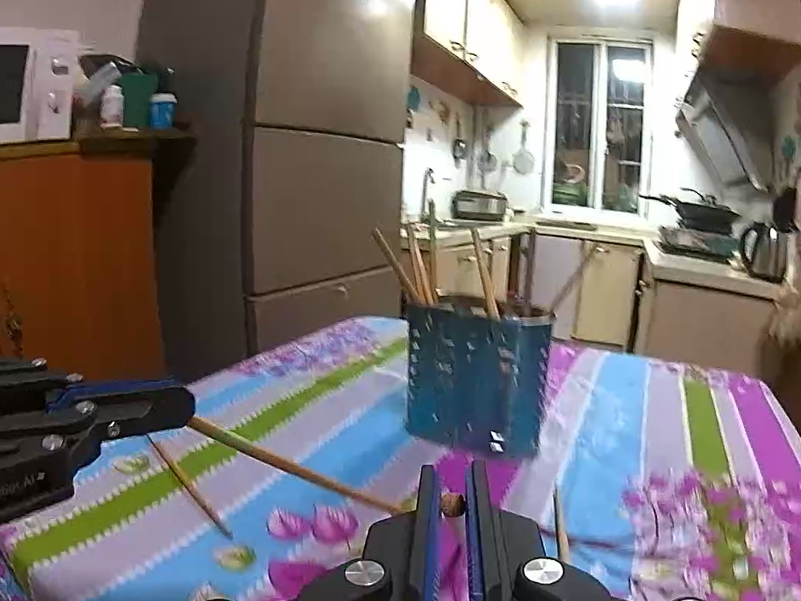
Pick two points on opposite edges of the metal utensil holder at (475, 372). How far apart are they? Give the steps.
True size ≈ 13.8 cm
Edges: (408, 371), (546, 382)
Size in the image = √((546 - 408)² + (382 - 371)²) = 138 px
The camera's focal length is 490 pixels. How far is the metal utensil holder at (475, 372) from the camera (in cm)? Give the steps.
Distance = focal length · true size / size in the image = 490 · 13.8 / 138 = 49.0 cm
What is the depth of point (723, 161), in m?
2.126
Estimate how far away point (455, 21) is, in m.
1.946
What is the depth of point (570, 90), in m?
3.189
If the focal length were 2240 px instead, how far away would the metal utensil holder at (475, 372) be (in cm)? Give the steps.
Distance = focal length · true size / size in the image = 2240 · 13.8 / 138 = 224.0 cm
